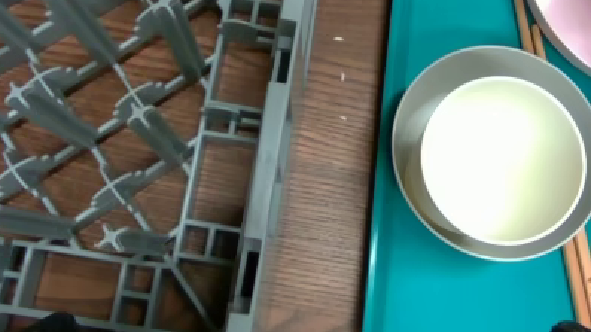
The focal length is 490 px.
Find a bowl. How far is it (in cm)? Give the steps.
Pixel: (484, 64)
Edges: (420, 75), (575, 231)
Span in pixels = √((575 - 420)² + (231 - 75)²) = 220 px
True span ≈ 11.9 cm
Depth = focal length · true span / span in pixels = 490 · 11.9 / 220 = 26.5 cm
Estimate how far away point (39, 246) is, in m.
0.26
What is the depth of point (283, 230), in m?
0.29
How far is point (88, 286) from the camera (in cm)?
27.7
